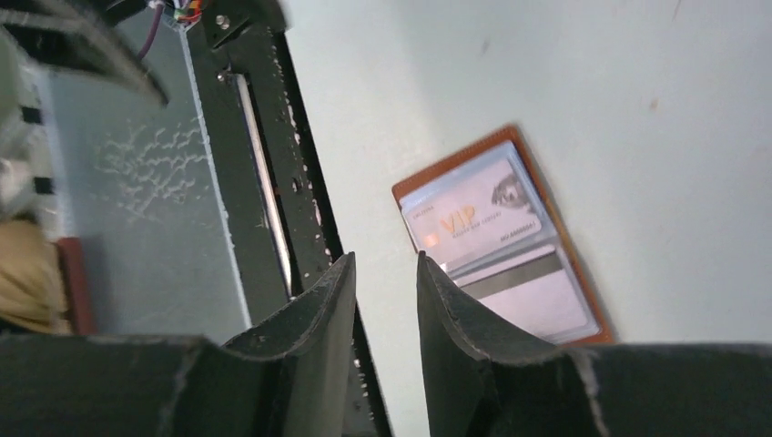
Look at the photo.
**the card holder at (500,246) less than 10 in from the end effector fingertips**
yes

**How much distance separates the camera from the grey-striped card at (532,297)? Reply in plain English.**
The z-distance from the camera to the grey-striped card at (532,297) is 10.2 in.

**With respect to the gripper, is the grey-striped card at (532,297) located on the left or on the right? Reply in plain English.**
For alignment with the grey-striped card at (532,297), the direction of travel is right.

